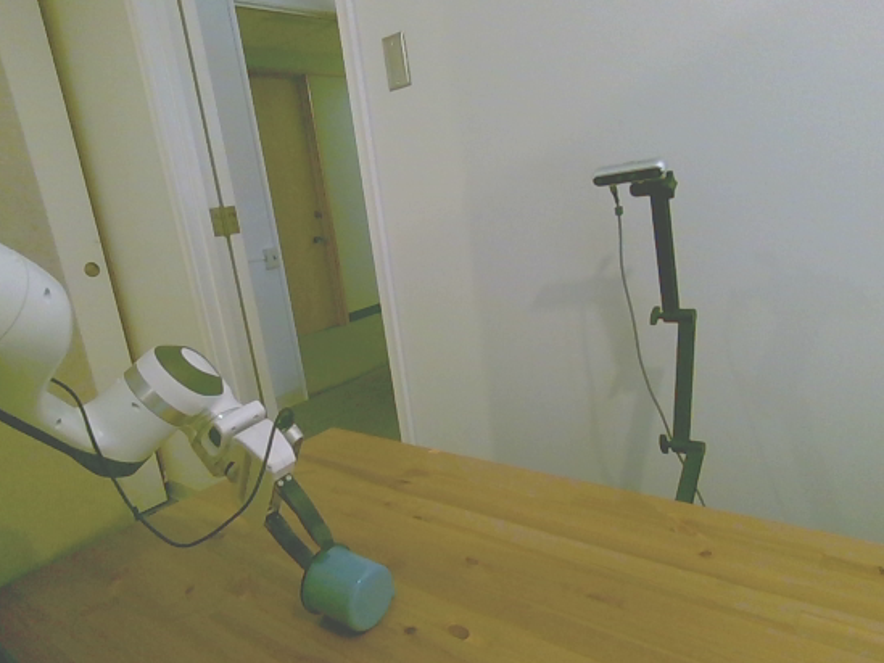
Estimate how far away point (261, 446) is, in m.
0.74
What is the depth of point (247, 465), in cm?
79.4
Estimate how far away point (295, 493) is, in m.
0.76
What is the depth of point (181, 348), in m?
0.78
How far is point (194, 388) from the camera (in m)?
0.75
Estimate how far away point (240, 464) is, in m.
0.80
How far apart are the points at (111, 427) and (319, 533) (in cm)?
27.0
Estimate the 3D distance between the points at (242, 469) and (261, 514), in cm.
6.7
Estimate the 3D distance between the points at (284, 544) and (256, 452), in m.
0.16
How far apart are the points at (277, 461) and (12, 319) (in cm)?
31.2
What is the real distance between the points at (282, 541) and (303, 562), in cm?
4.0
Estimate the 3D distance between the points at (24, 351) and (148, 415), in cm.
20.3
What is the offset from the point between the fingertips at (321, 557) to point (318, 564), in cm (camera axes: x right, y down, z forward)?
-1.0, 1.9, 3.4
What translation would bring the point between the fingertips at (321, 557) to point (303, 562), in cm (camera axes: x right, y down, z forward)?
-2.8, 1.6, 3.0
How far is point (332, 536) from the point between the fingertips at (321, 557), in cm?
4.9
